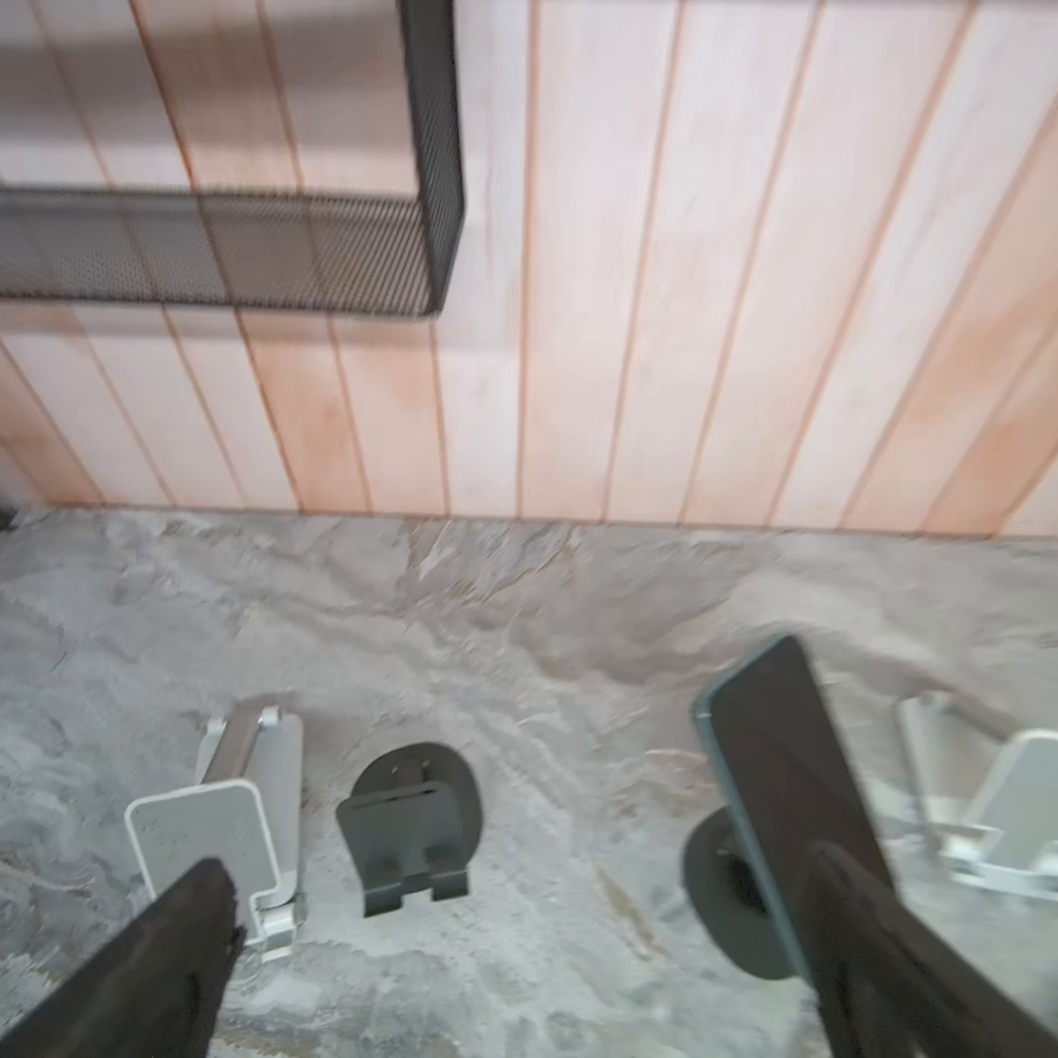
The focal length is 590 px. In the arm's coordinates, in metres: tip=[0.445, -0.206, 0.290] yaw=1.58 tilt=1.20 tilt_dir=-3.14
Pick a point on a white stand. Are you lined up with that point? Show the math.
White stand: at (1023, 795)
Where the gripper would land if lowered vertically: (508, 1048)
Error right in the picture ≈ 0.275 m
Error up in the picture ≈ 0.090 m
Picture right, in the arm's axes = (cos(yaw), sin(yaw)) = (cos(1.58), sin(1.58)) = (-0.009, 1.000)
Picture up, in the arm's axes = (-sin(yaw), cos(yaw)) = (-1.000, -0.009)
Move = error right × picture right + error up × picture up = 0.275 × (-0.009, 1.000) + 0.090 × (-1.000, -0.009) = (-0.092, 0.274) m
New position = tip + move = (0.445, -0.206) + (-0.092, 0.274) = (0.353, 0.068) m
Length of the move = √((-0.092)² + 0.274²) = 0.289 m
Lined up (within 0.02 m)? 0.289 ≥ 0.02, so no
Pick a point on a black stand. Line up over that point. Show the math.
Black stand: at (412, 817)
Where the gripper would land if lowered vertically: (508, 1048)
Error right in the picture ≈ -0.047 m
Error up in the picture ≈ 0.080 m
Picture right, in the arm's axes = (cos(yaw), sin(yaw)) = (cos(1.58), sin(1.58)) = (-0.009, 1.000)
Picture up, in the arm's axes = (-sin(yaw), cos(yaw)) = (-1.000, -0.009)
Move = error right × picture right + error up × picture up = -0.047 × (-0.009, 1.000) + 0.080 × (-1.000, -0.009) = (-0.080, -0.048) m
New position = tip + move = (0.445, -0.206) + (-0.080, -0.048) = (0.365, -0.254) m
Length of the move = √((-0.080)² + (-0.048)²) = 0.093 m
Lined up already (within 0.02 m)? 0.093 ≥ 0.02, so no
